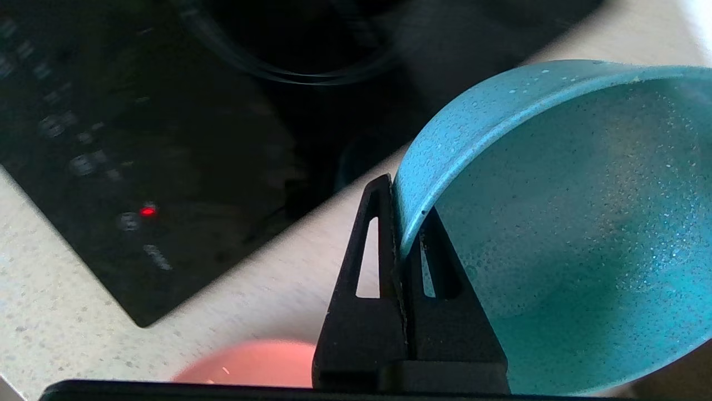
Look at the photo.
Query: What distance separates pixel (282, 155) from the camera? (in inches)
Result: around 10.6 inches
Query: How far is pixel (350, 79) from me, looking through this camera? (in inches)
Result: around 10.5 inches
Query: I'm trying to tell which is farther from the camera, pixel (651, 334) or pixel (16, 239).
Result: pixel (16, 239)
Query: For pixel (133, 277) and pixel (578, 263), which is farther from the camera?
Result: pixel (133, 277)
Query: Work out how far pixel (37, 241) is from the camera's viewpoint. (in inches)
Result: around 10.4 inches
